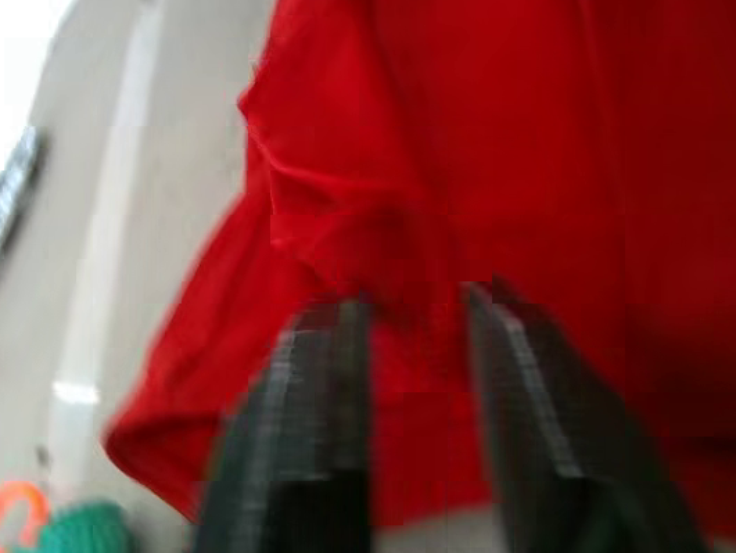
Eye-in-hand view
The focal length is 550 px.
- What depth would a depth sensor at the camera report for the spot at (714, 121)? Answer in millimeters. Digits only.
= 102
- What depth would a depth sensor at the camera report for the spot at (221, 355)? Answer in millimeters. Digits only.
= 158
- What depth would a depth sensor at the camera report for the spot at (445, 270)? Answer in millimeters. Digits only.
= 109
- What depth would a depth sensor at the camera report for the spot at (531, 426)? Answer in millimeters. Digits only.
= 64
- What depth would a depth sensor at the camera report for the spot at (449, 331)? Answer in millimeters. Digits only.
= 99
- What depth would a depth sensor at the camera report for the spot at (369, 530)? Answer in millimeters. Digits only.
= 63
